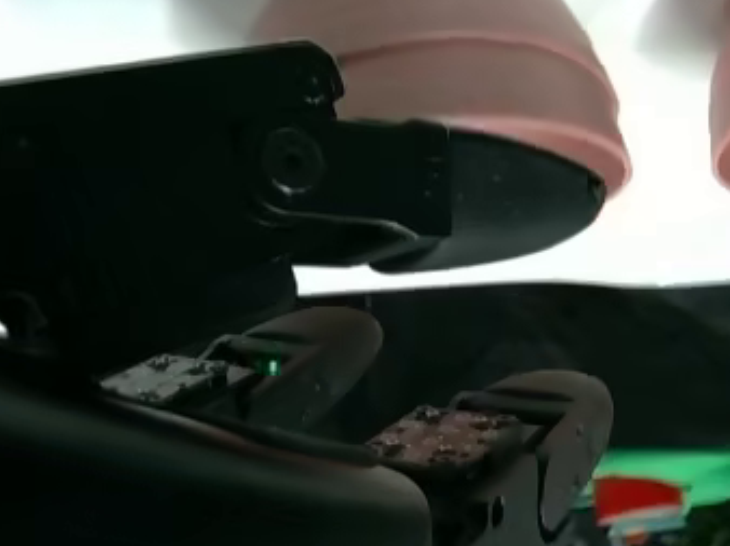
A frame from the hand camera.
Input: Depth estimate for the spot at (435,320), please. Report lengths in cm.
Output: 85.4 cm
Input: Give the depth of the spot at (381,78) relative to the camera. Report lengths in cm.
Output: 21.2 cm
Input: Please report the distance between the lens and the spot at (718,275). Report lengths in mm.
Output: 589 mm
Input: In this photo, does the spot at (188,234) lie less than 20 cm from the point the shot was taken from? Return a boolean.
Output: True
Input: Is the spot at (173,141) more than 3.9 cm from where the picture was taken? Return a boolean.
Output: True
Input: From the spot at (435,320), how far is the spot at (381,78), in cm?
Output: 65.2 cm
